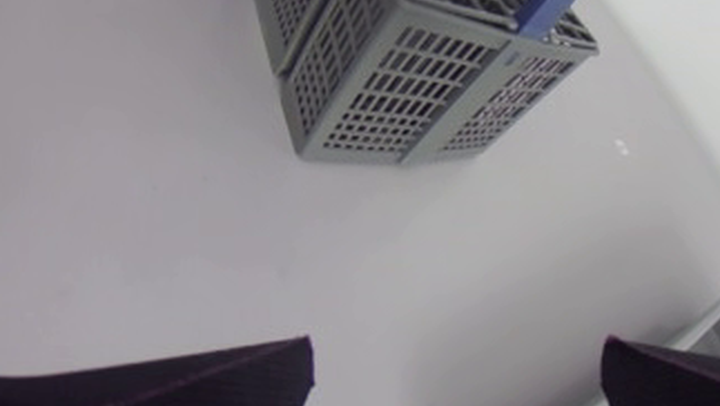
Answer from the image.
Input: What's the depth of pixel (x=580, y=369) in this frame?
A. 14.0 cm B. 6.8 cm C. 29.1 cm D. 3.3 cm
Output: C
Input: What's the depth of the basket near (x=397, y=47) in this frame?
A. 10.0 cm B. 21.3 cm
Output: B
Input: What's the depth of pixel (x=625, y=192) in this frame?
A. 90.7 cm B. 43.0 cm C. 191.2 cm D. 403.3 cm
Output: B
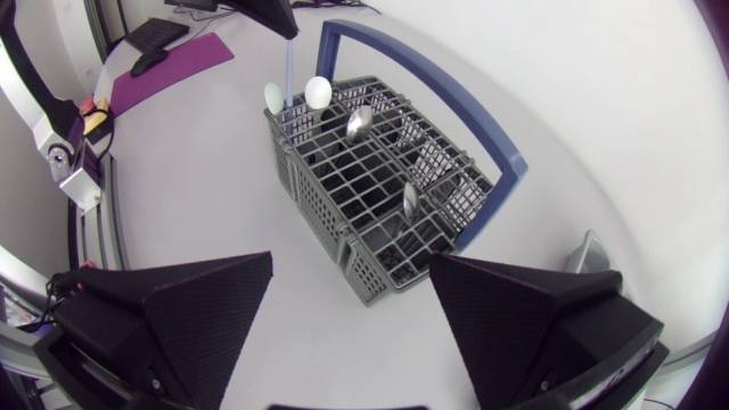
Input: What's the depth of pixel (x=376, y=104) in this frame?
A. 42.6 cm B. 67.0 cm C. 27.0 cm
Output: C
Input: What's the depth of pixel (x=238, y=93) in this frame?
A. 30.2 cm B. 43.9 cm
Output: B
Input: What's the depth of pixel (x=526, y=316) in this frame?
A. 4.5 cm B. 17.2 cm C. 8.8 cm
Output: A
